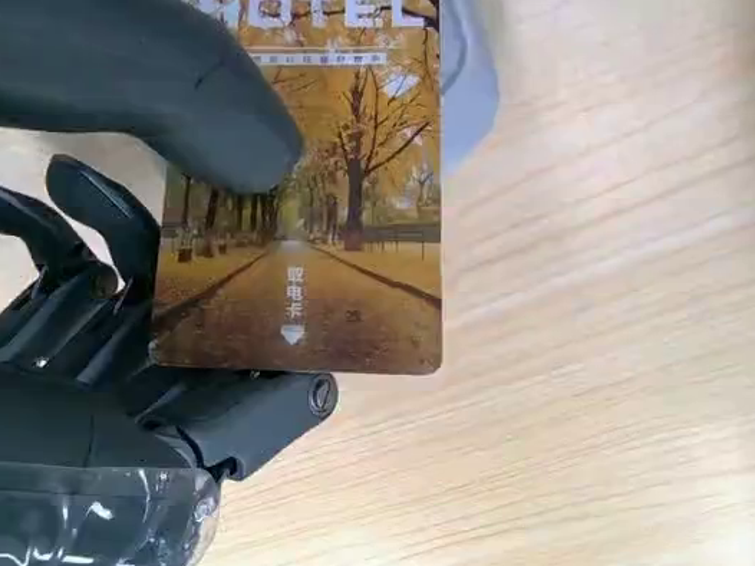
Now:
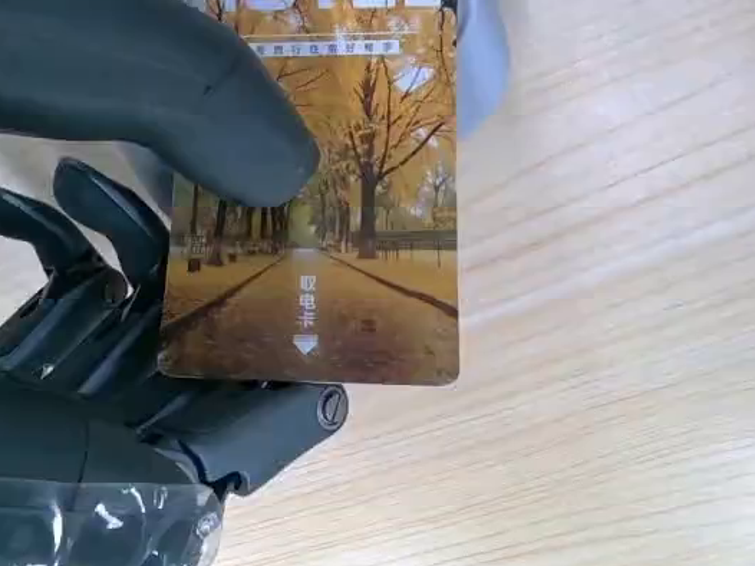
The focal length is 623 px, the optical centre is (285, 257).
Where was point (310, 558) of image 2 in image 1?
[305, 539]
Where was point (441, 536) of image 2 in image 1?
[426, 517]
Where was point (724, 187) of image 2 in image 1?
[680, 203]
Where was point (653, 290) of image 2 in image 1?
[619, 293]
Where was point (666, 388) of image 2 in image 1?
[629, 381]
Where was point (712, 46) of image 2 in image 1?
[671, 82]
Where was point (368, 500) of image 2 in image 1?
[360, 484]
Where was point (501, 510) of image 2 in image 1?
[481, 493]
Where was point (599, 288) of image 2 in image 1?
[572, 290]
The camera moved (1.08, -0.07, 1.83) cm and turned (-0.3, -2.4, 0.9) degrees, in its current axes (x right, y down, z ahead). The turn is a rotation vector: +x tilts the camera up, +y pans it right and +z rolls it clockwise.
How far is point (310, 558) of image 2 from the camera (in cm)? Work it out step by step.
Match in image 1: (305, 539)
Lens distortion: small
Without the rotation = (305, 539) rotated by (0.3, 2.4, -0.9) degrees = (336, 535)
Parallax in x = 336 - 310 = 26 px
Pixels from centre = 336 - 285 = 51 px
Depth = (focal length * move right - pixels from centre * move ahead) / parallax = (623 * 1.08 - 51 * 1.83) / 26 = (672.84 - 93.33) / 26 = 579.51 / 26 = 22.3 cm
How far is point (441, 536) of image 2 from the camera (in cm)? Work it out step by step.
Match in image 1: (426, 517)
Lens distortion: small
Without the rotation = (426, 517) rotated by (0.3, 2.4, -0.9) degrees = (457, 513)
Parallax in y = 513 - 536 = -23 px
Pixels from centre = 513 - 257 = 256 px
Depth = (focal length * move down - pixels from centre * move ahead) / parallax = (623 * (-0.07) - 256 * 1.83) / (-23) = (-43.61 - 468.48) / (-23) = -512.09 / (-23) = 22.3 cm
